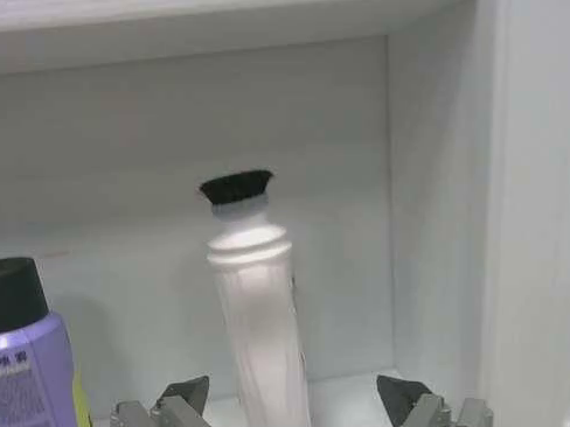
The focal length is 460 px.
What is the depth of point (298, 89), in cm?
25.1
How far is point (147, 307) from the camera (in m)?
0.281
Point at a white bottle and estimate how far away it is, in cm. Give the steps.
Position in the image: (255, 314)
Edge pixels: (223, 304), (293, 296)
Size in pixels = sqrt((293 - 223)**2 + (304 - 296)**2) = 70 px
Real size ~ 3.3 cm
Distance = focal length * real size / size in pixels = 460 * 3.3 / 70 = 21.7 cm
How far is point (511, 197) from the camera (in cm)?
17.2
